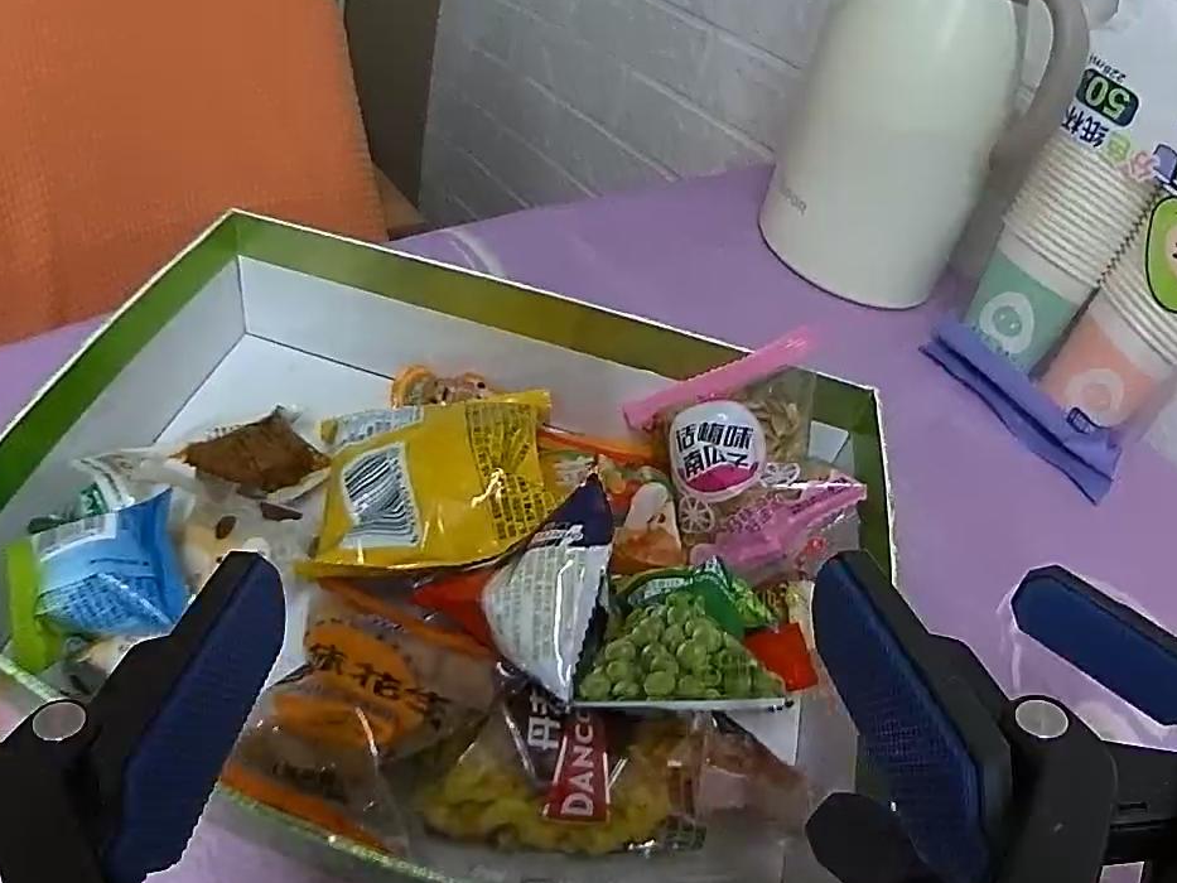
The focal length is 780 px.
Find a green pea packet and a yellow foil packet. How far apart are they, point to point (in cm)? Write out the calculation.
Green pea packet: pixel (673, 645), depth ~ 19.3 cm
Yellow foil packet: pixel (439, 487), depth ~ 23.0 cm
Difference across the image ~ 7.5 cm
Depth difference = 23.0 - 19.3 = 3.7 cm
Distance = sqrt(difference across the image**2 + depth difference**2) = sqrt(7.5**2 + 3.7**2) = 8.4 cm
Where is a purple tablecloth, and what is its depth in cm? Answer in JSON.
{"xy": [673, 247], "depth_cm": 46.5}
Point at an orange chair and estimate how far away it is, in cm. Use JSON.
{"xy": [130, 121], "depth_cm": 51.2}
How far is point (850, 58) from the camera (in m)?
0.392
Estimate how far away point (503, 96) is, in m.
0.909
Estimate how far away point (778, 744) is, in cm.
21.0
